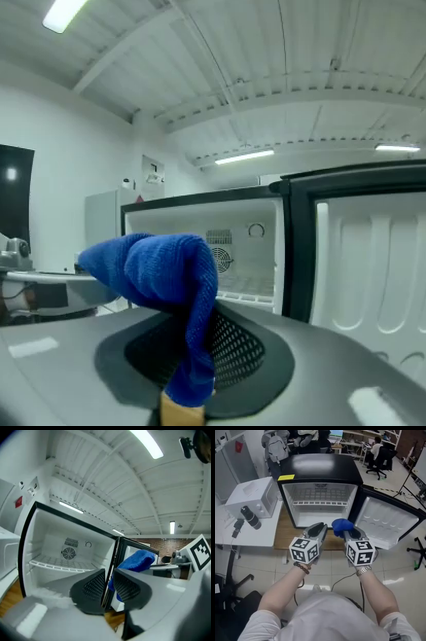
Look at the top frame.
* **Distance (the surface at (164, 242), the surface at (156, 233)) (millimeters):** 433
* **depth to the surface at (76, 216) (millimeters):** 1241
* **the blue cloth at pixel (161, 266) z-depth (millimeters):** 77
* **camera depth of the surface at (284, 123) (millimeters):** 2447
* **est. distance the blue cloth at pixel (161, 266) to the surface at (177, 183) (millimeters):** 2841
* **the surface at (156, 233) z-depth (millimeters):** 485
